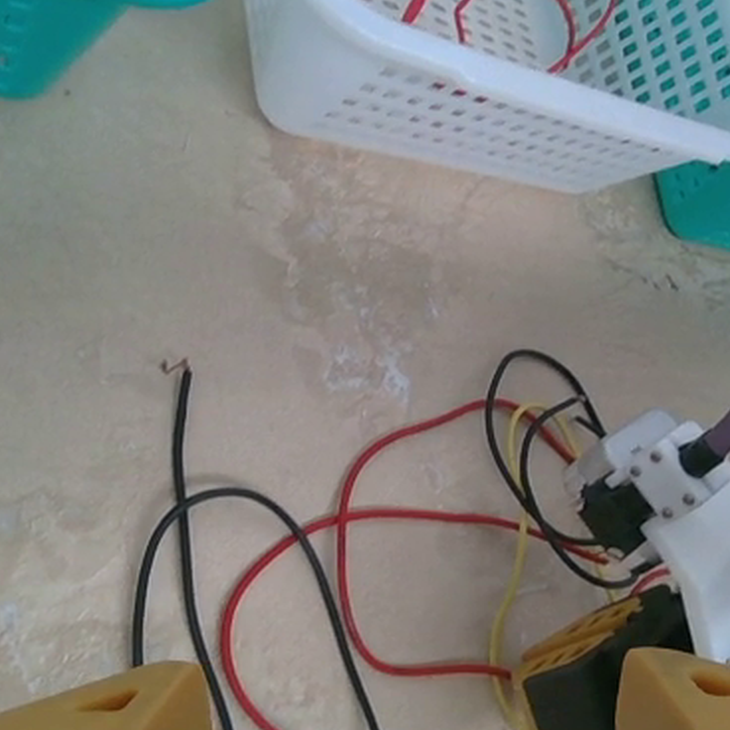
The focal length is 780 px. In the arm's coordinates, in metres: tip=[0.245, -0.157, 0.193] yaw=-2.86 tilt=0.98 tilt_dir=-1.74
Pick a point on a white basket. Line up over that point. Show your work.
White basket: pixel (675, 84)
Where the gripper would land: (86, 705)
Error right in the image ≈ 0.226 m
Error up in the image ≈ 0.300 m
Image right, in the arm's axes = (cos(yaw), sin(yaw)) = (cos(-2.86), sin(-2.86)) = (-0.961, -0.278)
Image up, in the arm's axes = (-sin(yaw), cos(yaw)) = (0.278, -0.961)
Move = error right × image right + error up × image up = 0.226 × (-0.961, -0.278) + 0.300 × (0.278, -0.961) = (-0.134, -0.351) m
New position = tip + move = (0.245, -0.157) + (-0.134, -0.351) = (0.111, -0.508) m
Distance to move = √((-0.134)² + (-0.351)²) = 0.376 m
Lined up to begin with (within 0.02 m)? 0.376 ≥ 0.02, so no
